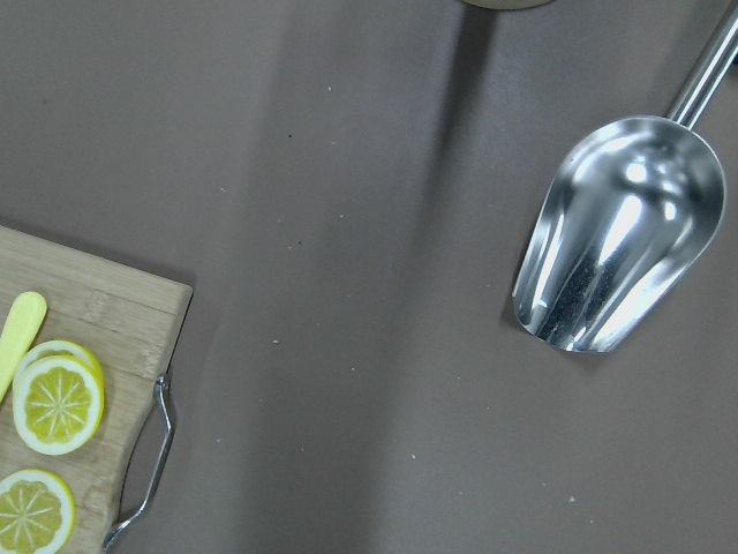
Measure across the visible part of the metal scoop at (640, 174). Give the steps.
True size ~ 9.4 cm
Endpoints: (593, 132), (712, 239)
Size in the image = sqrt((712 - 593)**2 + (239 - 132)**2) = 160 px
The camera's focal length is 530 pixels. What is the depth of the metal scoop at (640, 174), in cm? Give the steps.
Depth = focal length * true size / size in the image = 530 * 9.4 / 160 = 31.1 cm
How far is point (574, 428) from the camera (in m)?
0.343
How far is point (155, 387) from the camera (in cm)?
34.8
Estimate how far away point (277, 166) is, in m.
0.372
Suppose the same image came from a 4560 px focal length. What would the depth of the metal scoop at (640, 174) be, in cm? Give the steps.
Depth = focal length * true size / size in the image = 4560 * 9.4 / 160 = 267.9 cm
